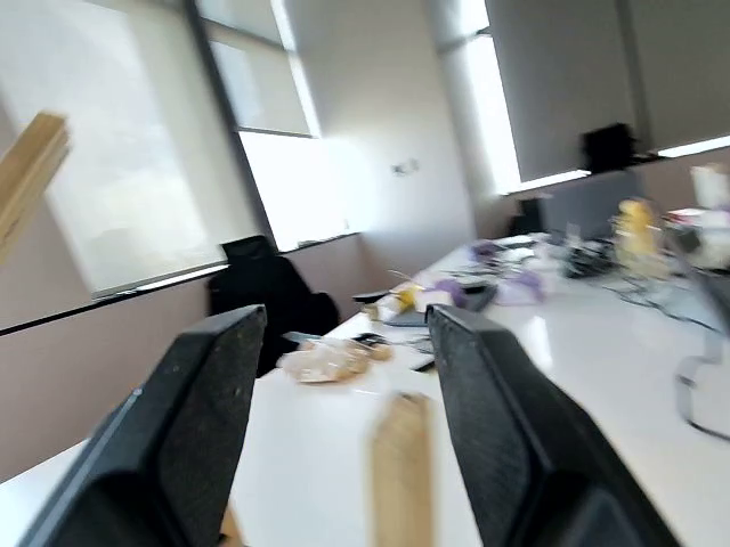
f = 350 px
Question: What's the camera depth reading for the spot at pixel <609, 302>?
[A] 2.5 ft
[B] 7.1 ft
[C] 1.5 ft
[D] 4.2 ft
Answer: A

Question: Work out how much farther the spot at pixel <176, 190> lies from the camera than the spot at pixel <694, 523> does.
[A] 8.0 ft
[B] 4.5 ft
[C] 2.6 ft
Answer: B

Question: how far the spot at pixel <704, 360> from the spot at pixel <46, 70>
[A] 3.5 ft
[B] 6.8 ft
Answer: B

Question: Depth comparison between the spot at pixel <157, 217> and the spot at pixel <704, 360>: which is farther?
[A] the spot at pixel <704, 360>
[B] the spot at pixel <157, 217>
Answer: B

